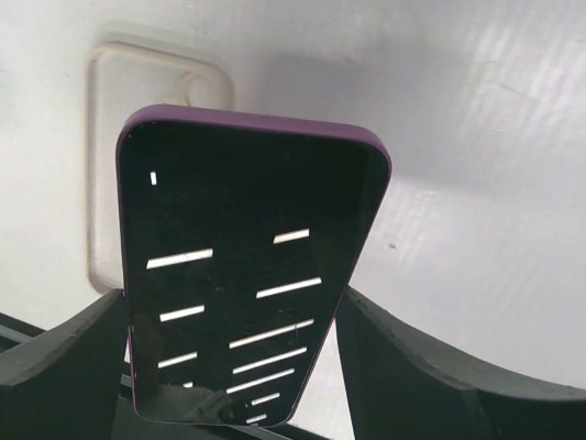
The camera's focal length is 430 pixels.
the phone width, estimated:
3 in
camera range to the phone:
5 in
